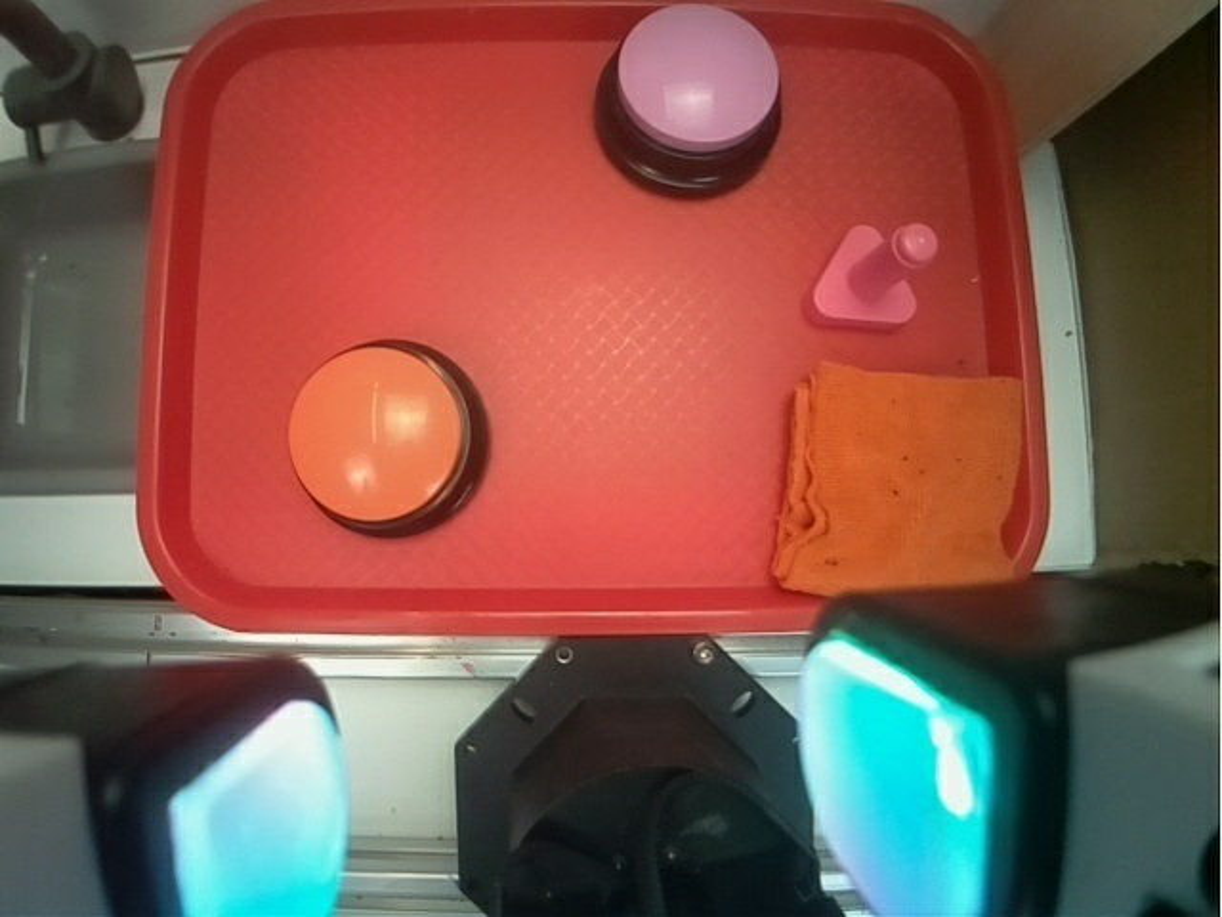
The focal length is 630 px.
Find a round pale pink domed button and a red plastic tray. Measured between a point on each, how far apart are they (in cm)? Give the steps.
Round pale pink domed button: at (690, 81), depth ≈ 26.3 cm
Red plastic tray: at (556, 572), depth ≈ 28.4 cm
Offset across the image ≈ 22.0 cm
Depth offset = 28.4 − 26.3 = 2.1 cm
Total distance = √(offset across the image² + depth offset²) = √(22.0² + 2.1²) = 22.1 cm
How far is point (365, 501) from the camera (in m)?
0.25
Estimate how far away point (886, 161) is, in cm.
29.7
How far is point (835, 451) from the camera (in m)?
0.28
